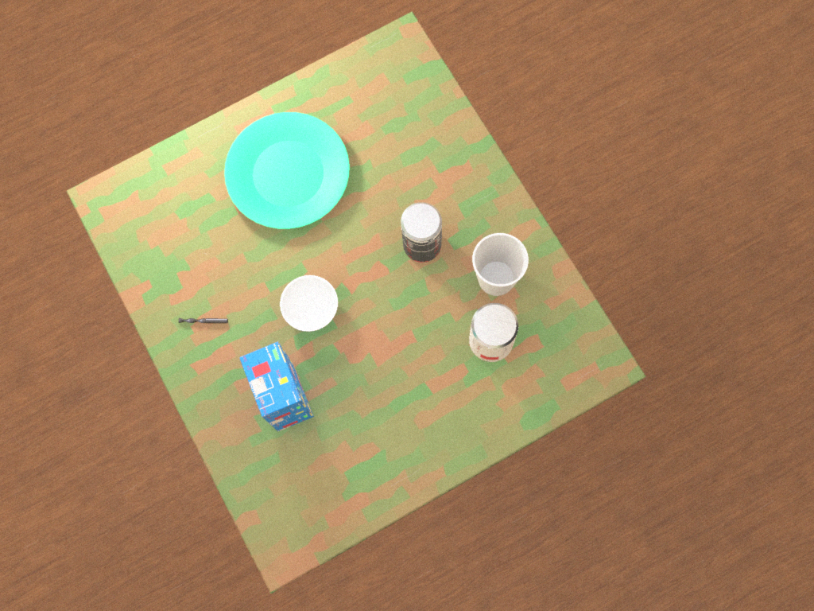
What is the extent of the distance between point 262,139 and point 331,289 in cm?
31.1

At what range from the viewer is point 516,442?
5.414 feet

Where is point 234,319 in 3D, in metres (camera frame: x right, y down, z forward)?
(-0.291, 0.024, 1.716)

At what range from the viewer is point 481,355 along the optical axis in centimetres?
165.5

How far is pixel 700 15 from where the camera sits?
2852mm

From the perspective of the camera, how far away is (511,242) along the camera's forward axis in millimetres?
1645

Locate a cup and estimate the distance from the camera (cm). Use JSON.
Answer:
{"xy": [499, 262], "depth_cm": 172.5}

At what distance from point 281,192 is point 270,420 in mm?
429

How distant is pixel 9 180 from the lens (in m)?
2.779

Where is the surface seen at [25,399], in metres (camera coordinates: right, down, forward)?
(-0.986, 0.243, 2.619)

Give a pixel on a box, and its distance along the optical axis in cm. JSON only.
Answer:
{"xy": [276, 387], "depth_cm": 152.0}

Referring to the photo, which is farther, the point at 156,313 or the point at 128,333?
the point at 128,333

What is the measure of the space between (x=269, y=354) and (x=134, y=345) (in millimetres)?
1225

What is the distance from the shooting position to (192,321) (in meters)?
1.711

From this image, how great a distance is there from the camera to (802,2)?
9.364 ft

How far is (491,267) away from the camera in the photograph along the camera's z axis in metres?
1.724

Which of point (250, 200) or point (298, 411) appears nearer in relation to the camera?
point (298, 411)

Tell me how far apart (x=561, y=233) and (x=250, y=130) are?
114.8cm

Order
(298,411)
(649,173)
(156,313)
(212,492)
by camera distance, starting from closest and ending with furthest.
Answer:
(298,411)
(156,313)
(212,492)
(649,173)
